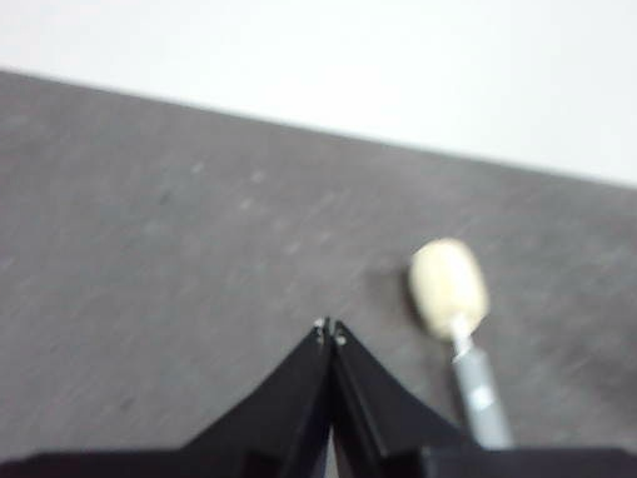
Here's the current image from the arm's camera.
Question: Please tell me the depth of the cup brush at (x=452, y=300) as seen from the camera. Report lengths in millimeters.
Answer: I'd say 432 millimeters.

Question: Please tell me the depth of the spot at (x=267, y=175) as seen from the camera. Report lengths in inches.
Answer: Its depth is about 25.1 inches.

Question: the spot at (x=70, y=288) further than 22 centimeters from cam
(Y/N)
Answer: Y

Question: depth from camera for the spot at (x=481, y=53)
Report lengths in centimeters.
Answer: 76.6 centimeters.

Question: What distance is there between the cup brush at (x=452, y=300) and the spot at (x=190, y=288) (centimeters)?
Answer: They're about 19.7 centimeters apart.

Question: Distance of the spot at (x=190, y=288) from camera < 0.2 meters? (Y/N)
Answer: N

